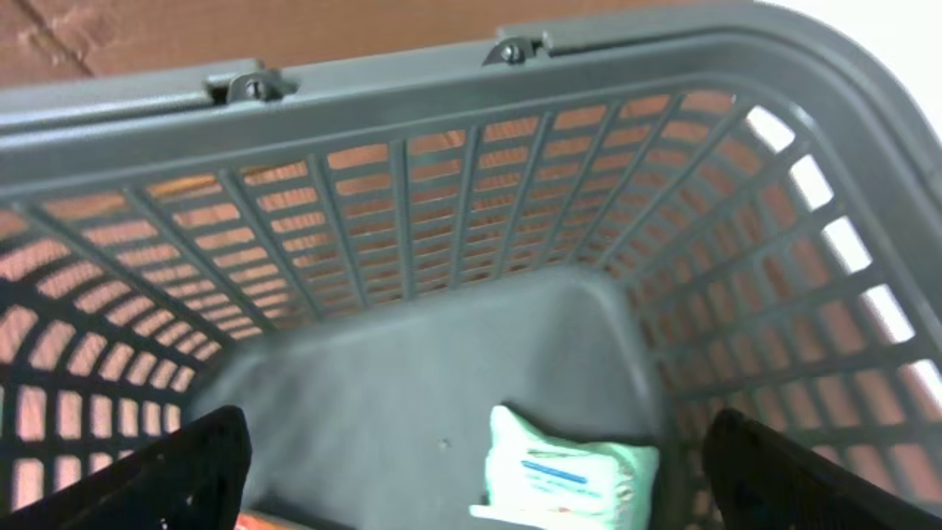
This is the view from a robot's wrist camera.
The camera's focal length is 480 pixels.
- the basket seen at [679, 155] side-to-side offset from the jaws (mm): right 123
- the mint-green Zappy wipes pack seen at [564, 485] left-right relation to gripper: right
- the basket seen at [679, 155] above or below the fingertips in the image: above
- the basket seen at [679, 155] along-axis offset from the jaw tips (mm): 217
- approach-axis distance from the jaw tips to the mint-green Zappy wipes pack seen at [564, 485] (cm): 16.3
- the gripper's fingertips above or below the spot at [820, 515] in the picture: above
